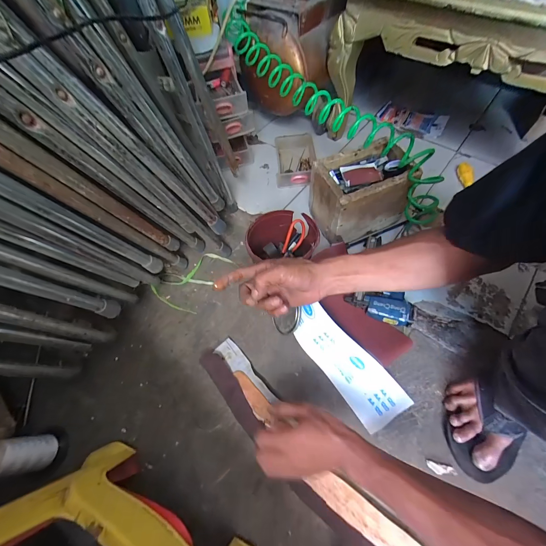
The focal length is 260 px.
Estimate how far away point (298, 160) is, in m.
0.789
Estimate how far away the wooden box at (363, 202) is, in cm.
65.3
